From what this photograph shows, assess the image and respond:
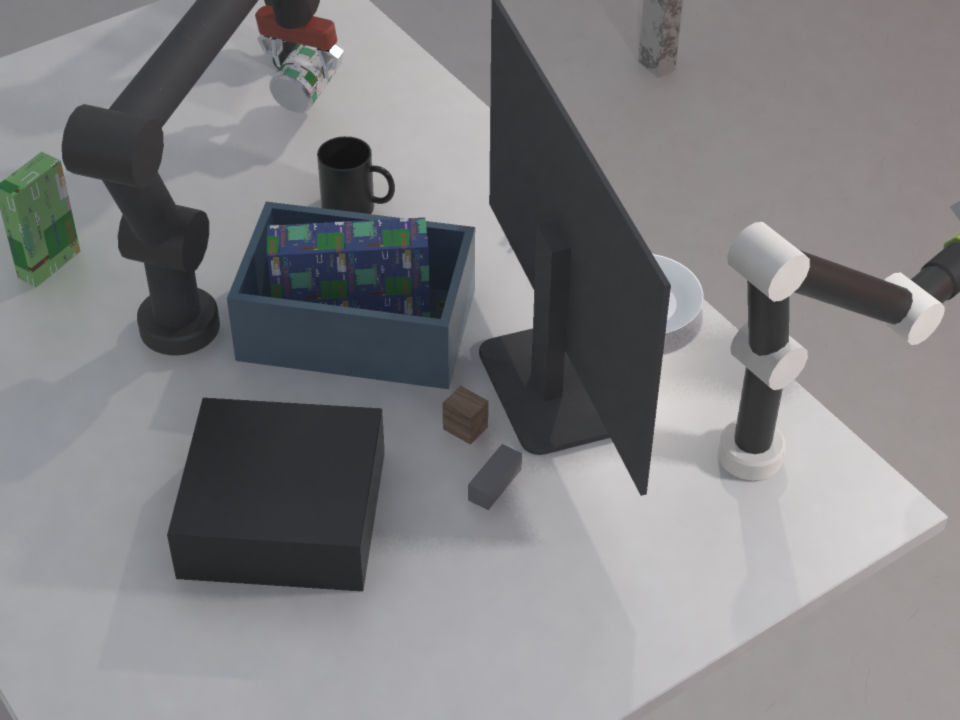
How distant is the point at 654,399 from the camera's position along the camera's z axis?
77.65 inches

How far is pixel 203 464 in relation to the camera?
2.135 metres

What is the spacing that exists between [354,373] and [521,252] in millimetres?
282

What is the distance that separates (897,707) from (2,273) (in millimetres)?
1654

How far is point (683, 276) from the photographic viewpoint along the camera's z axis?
2.479 metres

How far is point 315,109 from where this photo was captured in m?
2.773

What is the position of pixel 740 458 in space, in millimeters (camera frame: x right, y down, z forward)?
(335, 127, 2217)

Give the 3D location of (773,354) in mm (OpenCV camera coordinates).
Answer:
(354, -7, 2083)

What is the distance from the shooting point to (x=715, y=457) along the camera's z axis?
226.4cm

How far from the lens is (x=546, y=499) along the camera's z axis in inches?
87.14

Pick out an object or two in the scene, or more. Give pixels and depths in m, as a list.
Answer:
- monitor (569, 276): 2.170 m
- block (465, 415): 2.244 m

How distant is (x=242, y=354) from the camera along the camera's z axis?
2.370m

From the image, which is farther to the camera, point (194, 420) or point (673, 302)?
point (673, 302)

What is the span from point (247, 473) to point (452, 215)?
25.17 inches

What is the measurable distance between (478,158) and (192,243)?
580mm

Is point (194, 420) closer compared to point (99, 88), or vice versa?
point (194, 420)

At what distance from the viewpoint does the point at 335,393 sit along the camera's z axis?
7.679 feet

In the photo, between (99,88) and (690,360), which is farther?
(99,88)
